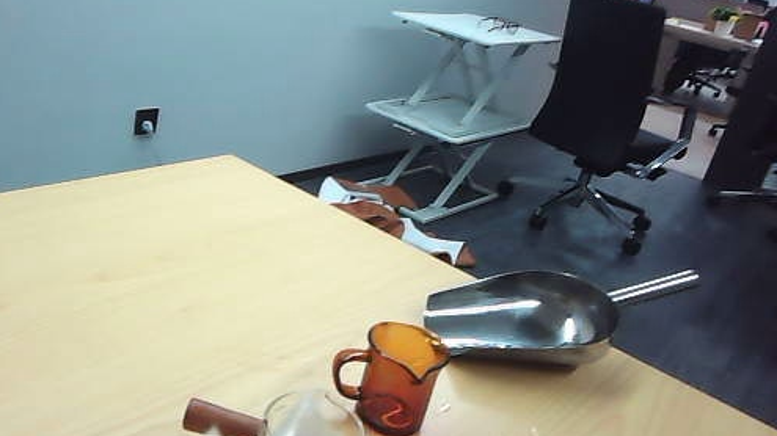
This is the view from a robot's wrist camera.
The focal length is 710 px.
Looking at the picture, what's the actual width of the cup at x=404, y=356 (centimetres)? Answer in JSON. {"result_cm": 6.8}
